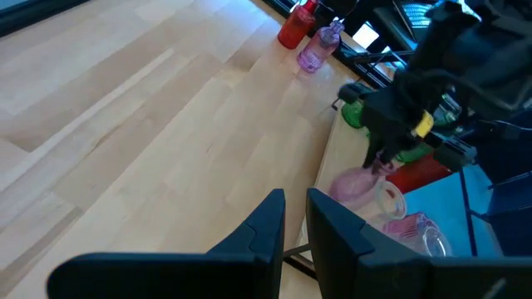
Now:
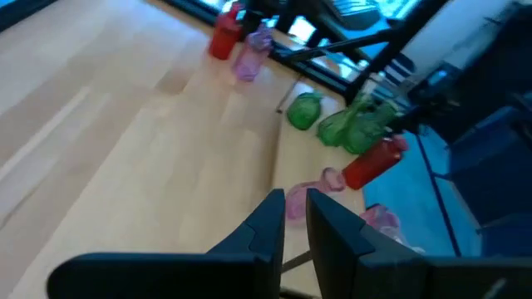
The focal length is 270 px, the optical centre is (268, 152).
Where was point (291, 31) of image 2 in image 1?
[355, 36]
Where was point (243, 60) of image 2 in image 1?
[308, 52]
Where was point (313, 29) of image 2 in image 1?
[377, 36]
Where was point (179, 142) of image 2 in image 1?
[240, 114]
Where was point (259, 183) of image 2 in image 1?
[307, 168]
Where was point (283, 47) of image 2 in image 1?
[347, 48]
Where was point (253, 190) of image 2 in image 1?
[298, 173]
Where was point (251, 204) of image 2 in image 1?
[295, 185]
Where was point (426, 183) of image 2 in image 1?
[462, 217]
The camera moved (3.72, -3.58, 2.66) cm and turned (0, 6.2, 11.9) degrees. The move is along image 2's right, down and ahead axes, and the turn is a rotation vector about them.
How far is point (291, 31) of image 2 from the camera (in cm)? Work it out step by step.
In image 1: (355, 36)
Lens distortion: small
Without the rotation = (355, 36) rotated by (0, -6.2, -11.9) degrees = (299, 27)
Disparity in x = 299 − 291 = 8 px, too small to triangulate
Depth by eye ≈ 104.5 cm
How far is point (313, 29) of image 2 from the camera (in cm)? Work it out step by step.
In image 1: (377, 36)
Lens distortion: small
Without the rotation = (377, 36) rotated by (0, -6.2, -11.9) degrees = (320, 23)
Disparity in x = 320 − 313 = 7 px, too small to triangulate
Depth by eye ≈ 106.3 cm
